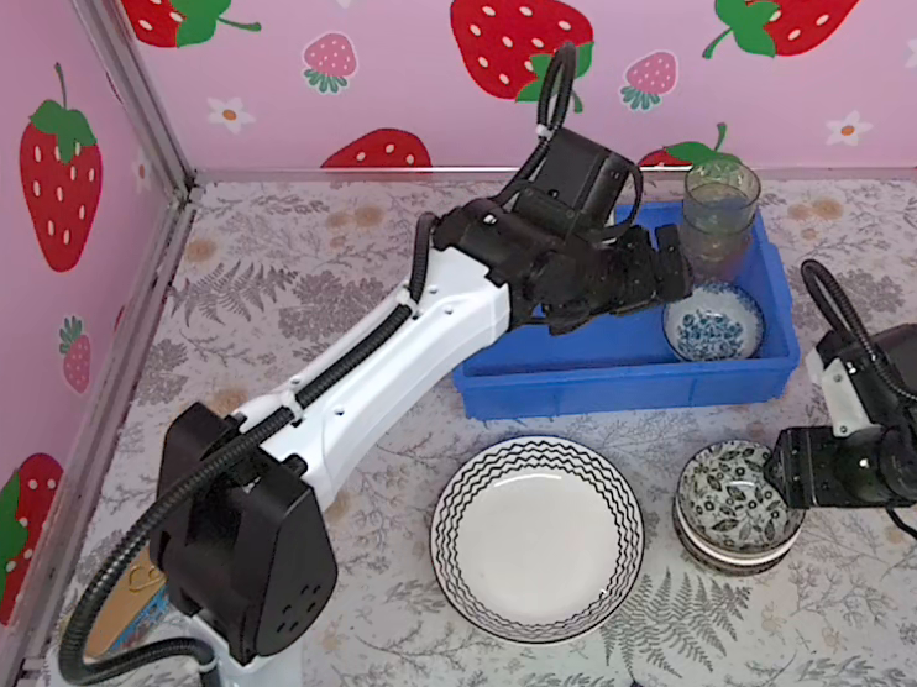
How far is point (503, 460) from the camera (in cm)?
92.8
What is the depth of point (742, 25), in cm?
109.9
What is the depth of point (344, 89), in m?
1.174
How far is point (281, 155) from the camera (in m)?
1.254
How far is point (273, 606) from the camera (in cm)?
48.6
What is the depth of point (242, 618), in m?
0.484
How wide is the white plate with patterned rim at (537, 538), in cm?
20.3
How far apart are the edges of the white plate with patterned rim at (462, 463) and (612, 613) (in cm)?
20.6
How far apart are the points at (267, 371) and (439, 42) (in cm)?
44.9
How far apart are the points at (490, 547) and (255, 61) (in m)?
0.660
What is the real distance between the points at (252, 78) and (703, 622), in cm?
83.4
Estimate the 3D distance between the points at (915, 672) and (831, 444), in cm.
26.9
